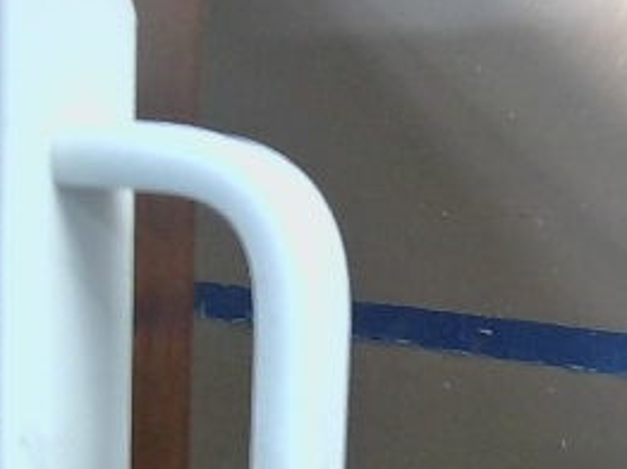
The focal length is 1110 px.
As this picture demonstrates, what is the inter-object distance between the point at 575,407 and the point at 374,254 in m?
0.06

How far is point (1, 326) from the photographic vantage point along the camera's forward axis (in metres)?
0.13

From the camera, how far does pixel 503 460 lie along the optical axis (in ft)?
0.85

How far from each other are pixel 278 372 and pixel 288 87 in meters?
0.17

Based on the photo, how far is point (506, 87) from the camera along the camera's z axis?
259mm

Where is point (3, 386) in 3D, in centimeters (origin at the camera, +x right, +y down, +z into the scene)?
(-3.5, 1.7, 12.6)

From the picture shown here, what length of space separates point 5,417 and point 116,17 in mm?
49

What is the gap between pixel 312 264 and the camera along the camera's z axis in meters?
0.12

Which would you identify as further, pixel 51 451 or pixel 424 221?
pixel 424 221

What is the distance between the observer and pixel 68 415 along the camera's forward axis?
0.431 ft

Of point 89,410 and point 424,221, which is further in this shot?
point 424,221

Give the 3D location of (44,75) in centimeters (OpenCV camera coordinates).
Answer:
(-3.0, -1.8, 13.0)

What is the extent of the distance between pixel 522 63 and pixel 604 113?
22mm

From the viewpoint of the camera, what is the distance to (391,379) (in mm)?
270

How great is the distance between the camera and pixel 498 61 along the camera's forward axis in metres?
0.26

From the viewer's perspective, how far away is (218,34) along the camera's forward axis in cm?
29.2

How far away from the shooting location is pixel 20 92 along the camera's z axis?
0.416 ft

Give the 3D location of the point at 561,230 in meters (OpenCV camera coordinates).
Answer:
(0.057, -0.001, 0.253)

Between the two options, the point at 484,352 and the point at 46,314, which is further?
the point at 484,352
